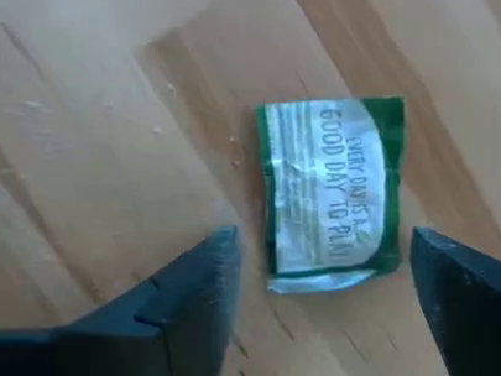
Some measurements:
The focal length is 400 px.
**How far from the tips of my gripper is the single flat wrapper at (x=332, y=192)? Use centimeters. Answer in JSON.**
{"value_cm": 1.3}

